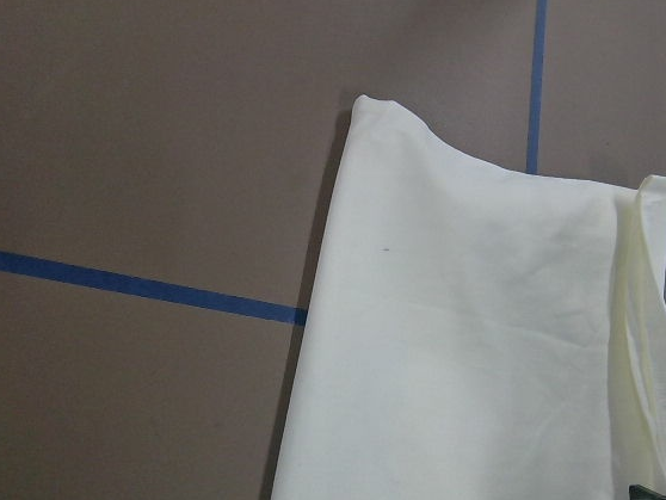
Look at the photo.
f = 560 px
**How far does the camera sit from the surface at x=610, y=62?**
Around 46.5 centimeters.

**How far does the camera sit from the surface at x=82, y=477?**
Around 28.5 centimeters.

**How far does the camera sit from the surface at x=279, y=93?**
Around 36.0 centimeters.

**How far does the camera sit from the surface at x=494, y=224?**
Around 39.5 centimeters.

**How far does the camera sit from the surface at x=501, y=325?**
Around 38.0 centimeters.

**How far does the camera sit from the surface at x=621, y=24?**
Around 47.8 centimeters.

